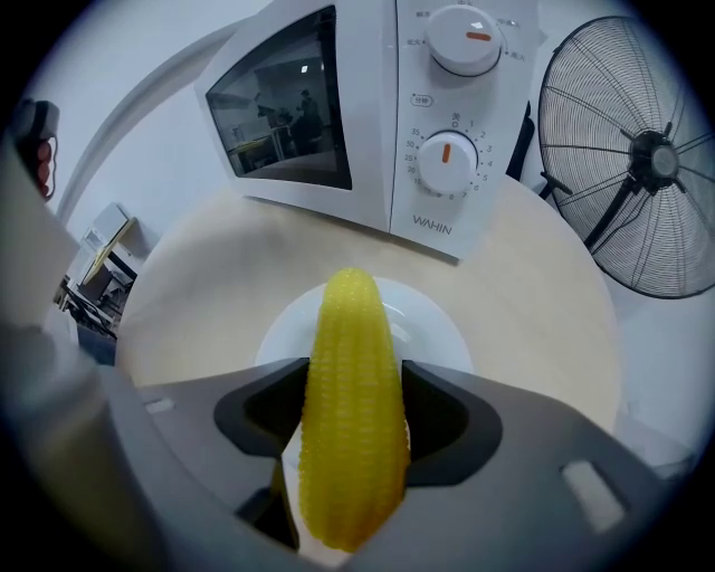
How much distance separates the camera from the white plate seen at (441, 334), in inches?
The depth is 4.5 inches.

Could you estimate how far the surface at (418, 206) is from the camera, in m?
It's 0.132 meters away.

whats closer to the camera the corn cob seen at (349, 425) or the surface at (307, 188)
Going with the corn cob seen at (349, 425).

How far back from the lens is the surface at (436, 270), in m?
0.161 meters from the camera.

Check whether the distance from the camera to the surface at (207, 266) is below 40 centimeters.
Yep

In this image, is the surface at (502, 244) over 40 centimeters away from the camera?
Nope

